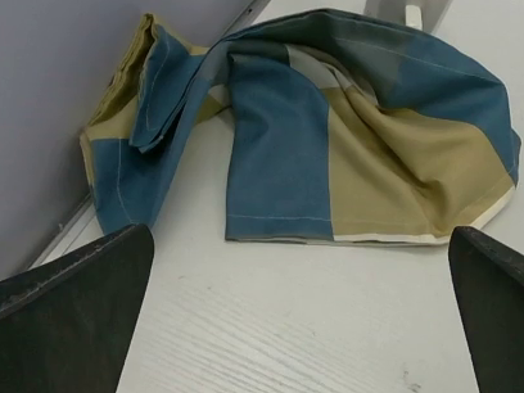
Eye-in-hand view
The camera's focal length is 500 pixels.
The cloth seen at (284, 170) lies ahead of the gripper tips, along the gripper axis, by 7.9 inches.
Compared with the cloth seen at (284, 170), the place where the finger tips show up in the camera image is lower.
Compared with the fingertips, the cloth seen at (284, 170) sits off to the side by 1.0 inches left.
